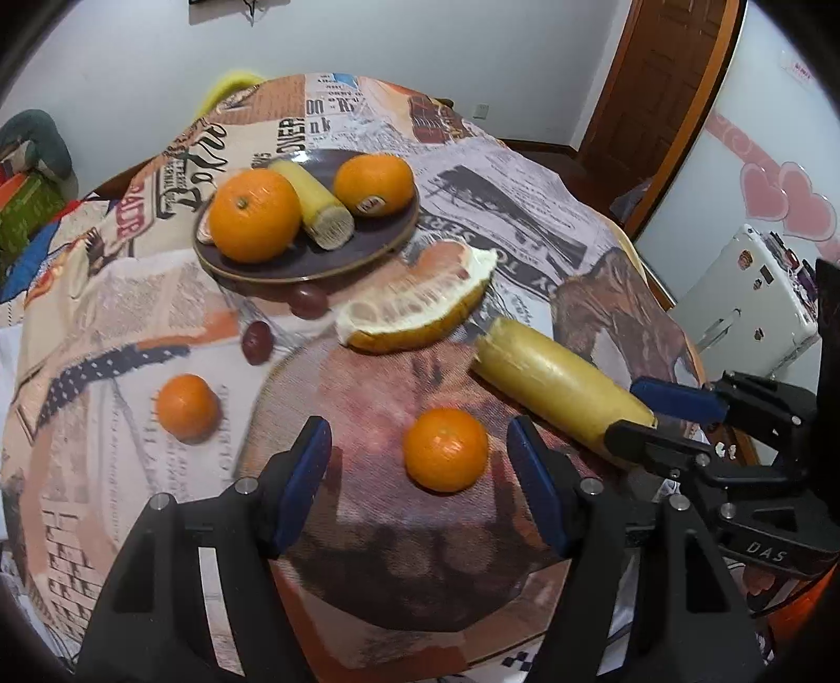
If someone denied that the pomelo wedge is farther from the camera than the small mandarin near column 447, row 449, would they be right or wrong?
wrong
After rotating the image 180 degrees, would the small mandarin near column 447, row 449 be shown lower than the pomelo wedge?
no
